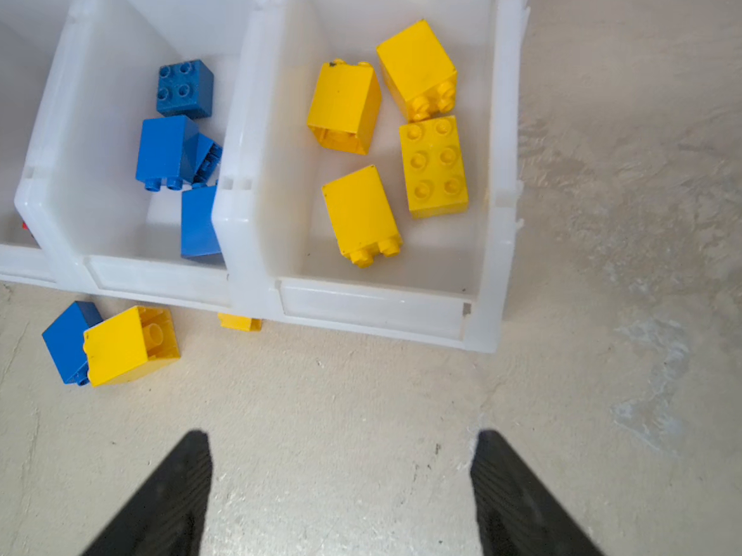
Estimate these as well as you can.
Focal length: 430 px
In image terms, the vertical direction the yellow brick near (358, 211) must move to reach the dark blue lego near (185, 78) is up.
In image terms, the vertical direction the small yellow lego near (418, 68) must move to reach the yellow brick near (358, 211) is down.
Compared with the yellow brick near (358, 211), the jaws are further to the left in the image.
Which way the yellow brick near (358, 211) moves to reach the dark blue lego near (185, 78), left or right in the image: left.
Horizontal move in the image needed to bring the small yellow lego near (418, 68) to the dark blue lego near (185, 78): left.
